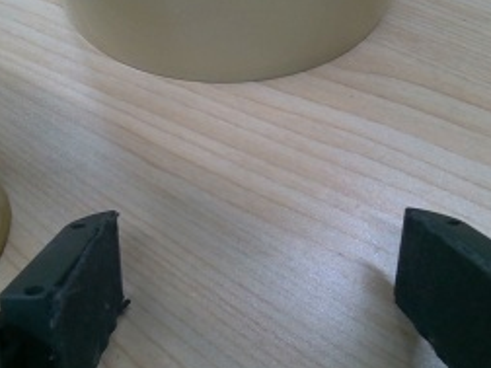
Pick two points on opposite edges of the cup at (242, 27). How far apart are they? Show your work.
Actual size ≈ 10.5 cm
Endpoints: (76, 27), (373, 27)
Apparent size = 373 - 76 = 297 px
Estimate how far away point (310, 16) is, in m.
0.127
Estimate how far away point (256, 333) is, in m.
0.102
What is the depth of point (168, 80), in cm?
14.4
